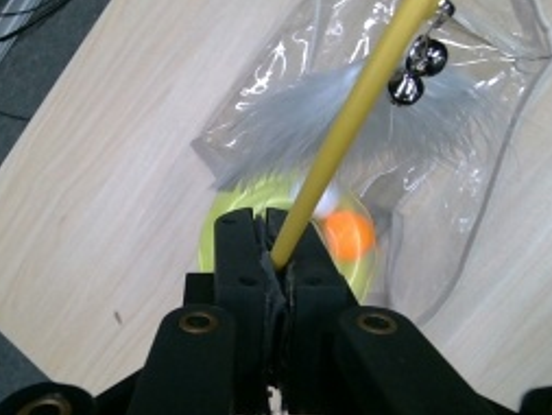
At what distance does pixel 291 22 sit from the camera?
0.49 m

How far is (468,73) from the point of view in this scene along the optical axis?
473mm

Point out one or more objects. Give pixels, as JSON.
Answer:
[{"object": "feather", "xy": [313, 116]}, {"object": "orange ball", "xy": [345, 230]}, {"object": "wand", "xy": [367, 95]}]

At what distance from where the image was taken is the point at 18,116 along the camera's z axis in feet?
3.96

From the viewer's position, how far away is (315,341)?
0.280 feet

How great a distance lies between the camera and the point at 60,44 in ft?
3.93

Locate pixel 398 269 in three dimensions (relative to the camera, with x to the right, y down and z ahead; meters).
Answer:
(0.116, 0.061, 0.474)

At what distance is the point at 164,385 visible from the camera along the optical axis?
0.190 ft

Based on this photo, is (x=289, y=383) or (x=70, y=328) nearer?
(x=289, y=383)

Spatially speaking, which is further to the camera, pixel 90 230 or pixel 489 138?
pixel 90 230

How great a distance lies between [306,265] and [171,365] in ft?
0.13

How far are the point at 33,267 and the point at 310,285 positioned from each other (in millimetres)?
514

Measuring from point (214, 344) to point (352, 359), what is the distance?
0.78 inches

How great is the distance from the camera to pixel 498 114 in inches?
18.50

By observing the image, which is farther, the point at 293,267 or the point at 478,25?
the point at 478,25

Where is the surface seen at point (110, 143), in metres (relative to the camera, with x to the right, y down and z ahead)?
(-0.183, -0.071, 0.507)

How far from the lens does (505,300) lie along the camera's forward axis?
46.5 cm

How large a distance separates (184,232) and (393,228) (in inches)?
8.27
